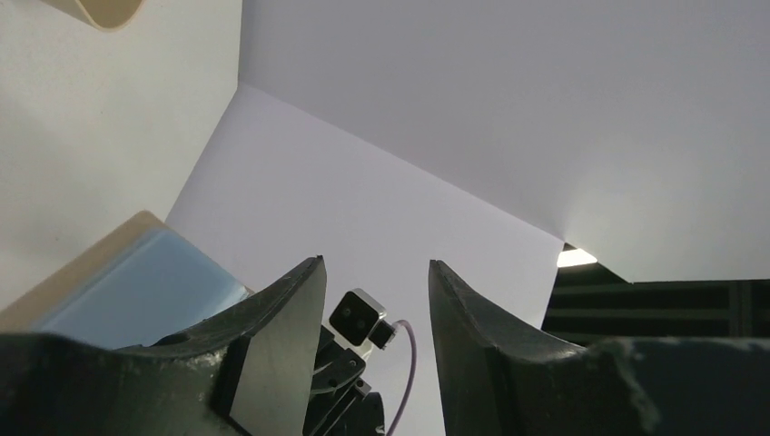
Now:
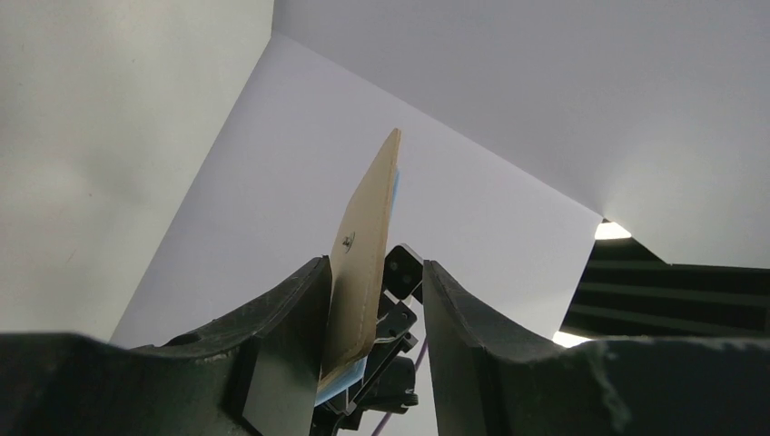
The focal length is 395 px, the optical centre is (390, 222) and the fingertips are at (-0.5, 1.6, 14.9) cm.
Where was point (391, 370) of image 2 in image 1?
[357, 409]
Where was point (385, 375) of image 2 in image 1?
[348, 418]
